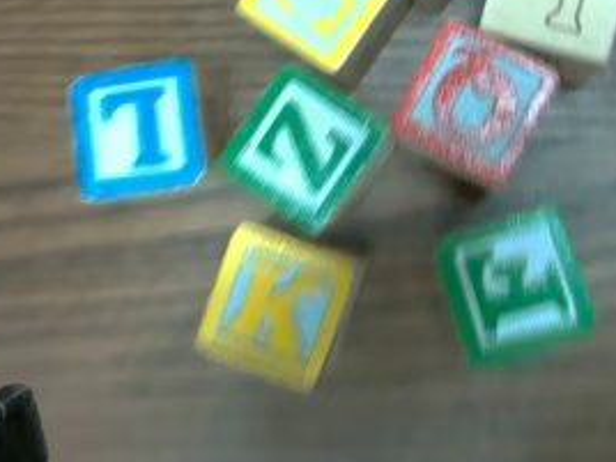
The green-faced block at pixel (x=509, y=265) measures 1.1 in across.
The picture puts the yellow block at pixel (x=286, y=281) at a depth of 6.7 in.
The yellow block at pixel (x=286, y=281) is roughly 1.2 in across.
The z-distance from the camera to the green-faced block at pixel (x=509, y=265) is 6.5 in.
